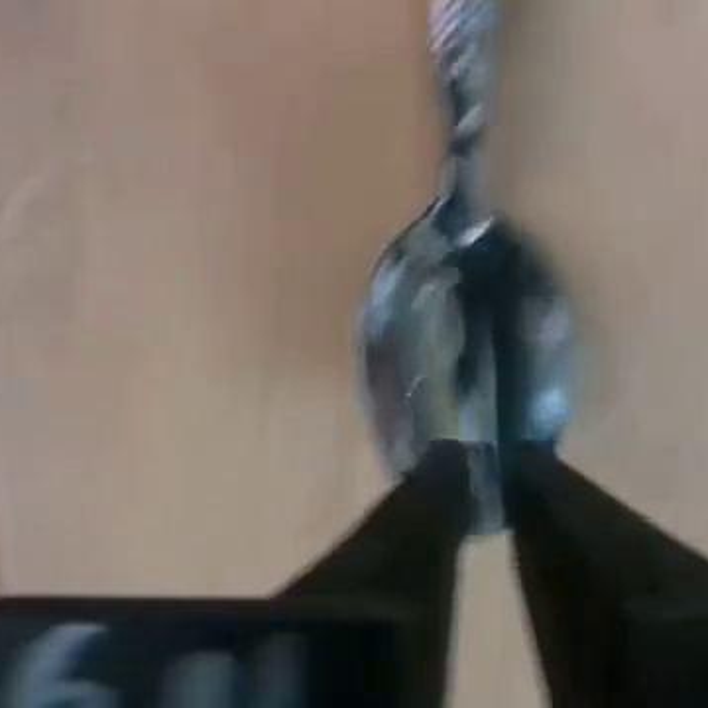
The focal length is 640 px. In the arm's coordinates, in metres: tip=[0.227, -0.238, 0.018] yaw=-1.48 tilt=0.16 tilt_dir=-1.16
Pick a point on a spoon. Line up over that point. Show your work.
Spoon: at (467, 364)
Spot straight below the gripper: (470, 433)
Offset right in the image ≈ -0.001 m
Offset up in the image ≈ 0.014 m
Image right, in the arm's axes = (cos(yaw), sin(yaw)) = (cos(-1.48), sin(-1.48)) = (0.091, -0.996)
Image up, in the arm's axes = (-sin(yaw), cos(yaw)) = (0.996, 0.091)
Move = offset right × image right + offset up × image up = -0.001 × (0.091, -0.996) + 0.014 × (0.996, 0.091) = (0.014, 0.002) m
Target = tip + move = (0.227, -0.238) + (0.014, 0.002) = (0.241, -0.236) m
Distance to move = √(0.014² + 0.002²) = 0.014 m
Lined up before moving (within 0.02 m)? 0.014 < 0.02, so yes
